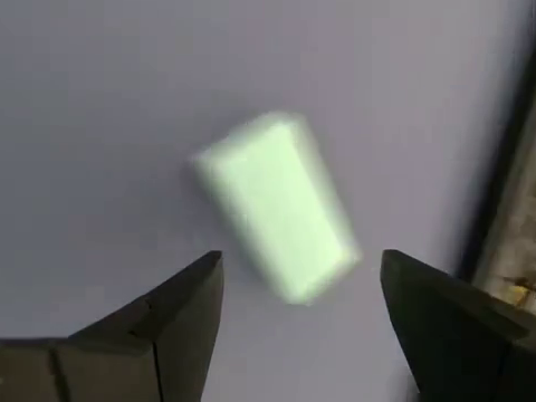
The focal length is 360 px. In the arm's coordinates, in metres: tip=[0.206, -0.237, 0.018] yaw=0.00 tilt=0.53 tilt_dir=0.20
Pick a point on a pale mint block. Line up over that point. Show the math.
Pale mint block: at (276, 207)
Spot straight below the gripper: (294, 259)
Gap right in the picture ≈ -0.007 m
Gap up in the picture ≈ 0.018 m
Picture right, in the arm's axes = (cos(yaw), sin(yaw)) = (cos(0.00), sin(0.00)) = (1.000, 0.000)
Picture up, in the arm's axes = (-sin(yaw), cos(yaw)) = (0.000, 1.000)
Move = gap right × picture right + gap up × picture up = -0.007 × (1.000, 0.000) + 0.018 × (0.000, 1.000) = (-0.007, 0.018) m
New position = tip + move = (0.206, -0.237) + (-0.007, 0.018) = (0.199, -0.219) m
Distance to move = √((-0.007)² + 0.018²) = 0.019 m
Lined up to begin with (within 0.02 m)? 0.019 < 0.02, so yes
